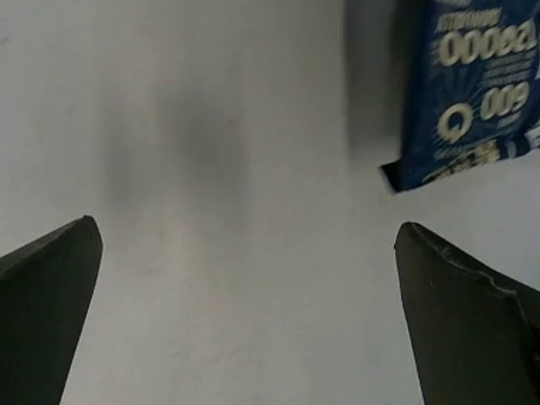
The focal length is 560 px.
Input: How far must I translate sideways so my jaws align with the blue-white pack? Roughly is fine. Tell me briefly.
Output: Best guess: 10cm right.
